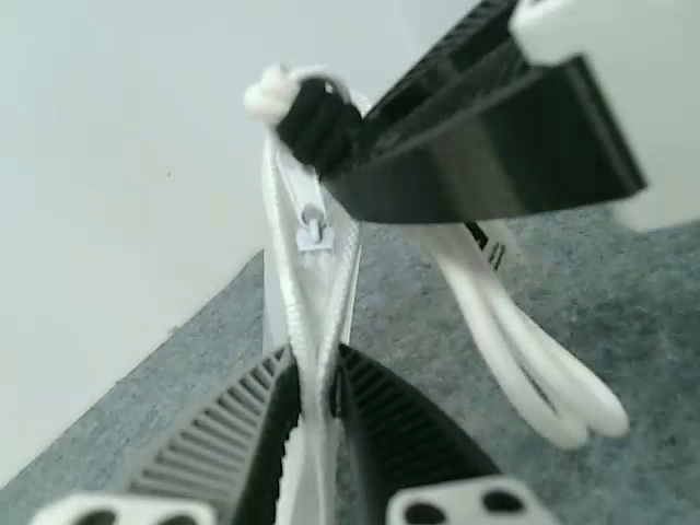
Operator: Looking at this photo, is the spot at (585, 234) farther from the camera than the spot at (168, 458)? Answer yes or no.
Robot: yes
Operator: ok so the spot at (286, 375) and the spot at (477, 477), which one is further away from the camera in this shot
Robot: spot at (286, 375)
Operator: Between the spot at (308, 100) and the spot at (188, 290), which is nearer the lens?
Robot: spot at (308, 100)
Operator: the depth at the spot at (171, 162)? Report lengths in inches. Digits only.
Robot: 17.7
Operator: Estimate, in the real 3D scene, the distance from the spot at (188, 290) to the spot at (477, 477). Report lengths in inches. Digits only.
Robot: 17.3
